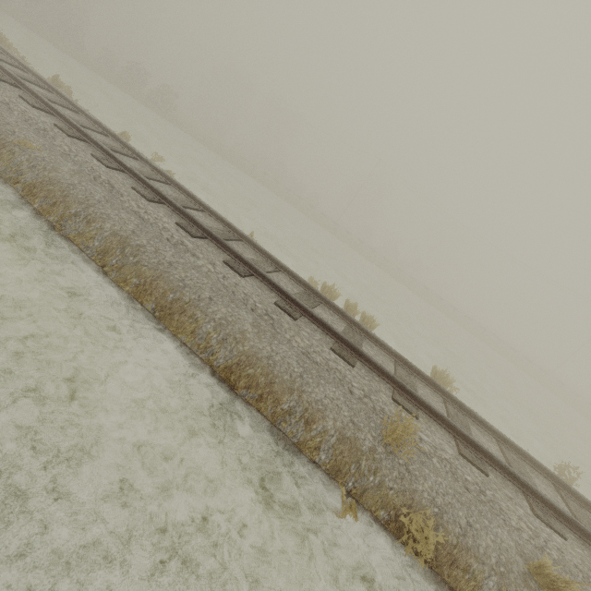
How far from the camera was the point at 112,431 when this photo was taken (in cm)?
348

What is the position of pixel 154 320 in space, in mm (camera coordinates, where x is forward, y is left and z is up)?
(4637, 2210, -398)

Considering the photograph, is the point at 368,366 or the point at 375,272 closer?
the point at 368,366

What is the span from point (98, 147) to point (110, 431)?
282 inches

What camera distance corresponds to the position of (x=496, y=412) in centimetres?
1395

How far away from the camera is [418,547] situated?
3424mm

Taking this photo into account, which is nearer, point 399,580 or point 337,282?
point 399,580

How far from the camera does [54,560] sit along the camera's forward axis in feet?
7.92

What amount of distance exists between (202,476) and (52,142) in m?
7.63

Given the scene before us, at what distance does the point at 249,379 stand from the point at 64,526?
7.84ft

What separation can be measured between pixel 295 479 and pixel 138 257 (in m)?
4.23

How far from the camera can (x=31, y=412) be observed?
3.18 meters

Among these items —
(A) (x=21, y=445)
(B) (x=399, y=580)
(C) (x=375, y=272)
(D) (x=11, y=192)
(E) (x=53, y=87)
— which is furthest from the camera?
(C) (x=375, y=272)

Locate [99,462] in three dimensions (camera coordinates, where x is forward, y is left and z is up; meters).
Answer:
(3.15, 2.09, -1.78)

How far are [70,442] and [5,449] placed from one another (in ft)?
1.68

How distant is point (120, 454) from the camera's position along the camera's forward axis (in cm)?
333

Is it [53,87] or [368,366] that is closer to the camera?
[368,366]

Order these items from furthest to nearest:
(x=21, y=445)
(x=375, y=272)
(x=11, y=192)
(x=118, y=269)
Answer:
(x=375, y=272)
(x=11, y=192)
(x=118, y=269)
(x=21, y=445)

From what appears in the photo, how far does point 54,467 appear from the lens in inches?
114

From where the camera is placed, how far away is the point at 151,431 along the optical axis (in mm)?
3760

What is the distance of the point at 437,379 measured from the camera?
28.7 feet

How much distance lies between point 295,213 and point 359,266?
1005cm
